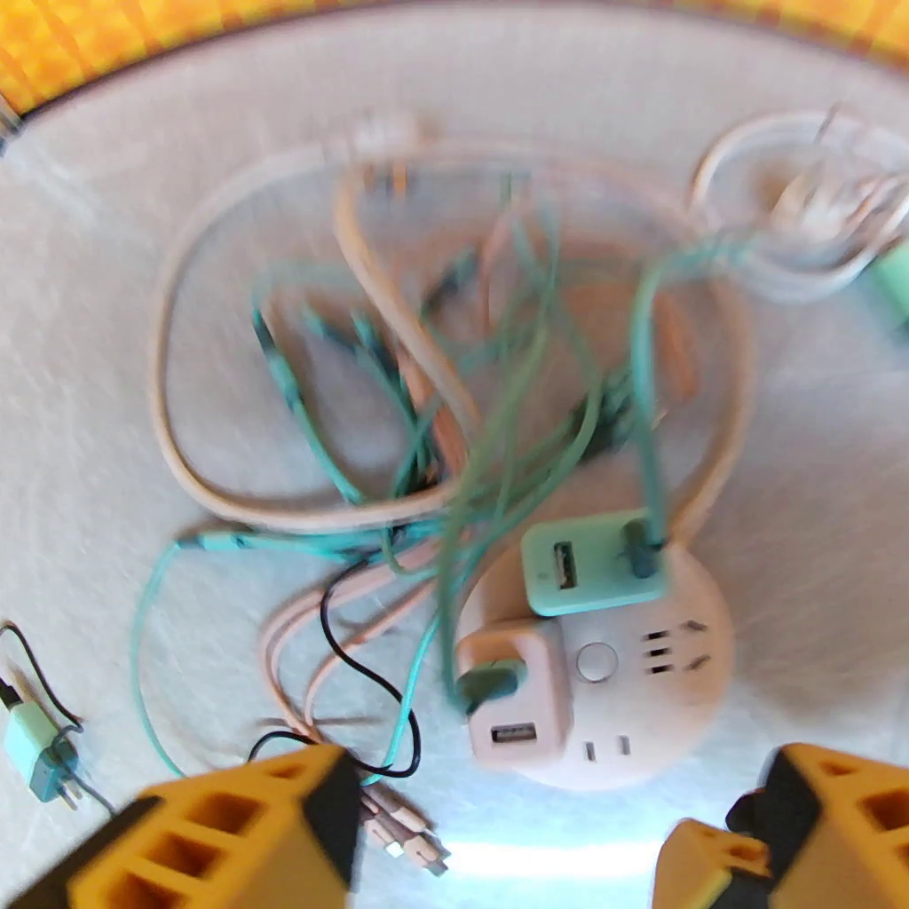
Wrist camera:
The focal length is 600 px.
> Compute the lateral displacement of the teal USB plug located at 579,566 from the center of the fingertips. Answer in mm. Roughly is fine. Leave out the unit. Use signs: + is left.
-17
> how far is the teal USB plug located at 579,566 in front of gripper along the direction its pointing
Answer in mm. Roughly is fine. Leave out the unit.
70
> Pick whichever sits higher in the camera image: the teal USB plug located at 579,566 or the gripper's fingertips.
the teal USB plug located at 579,566
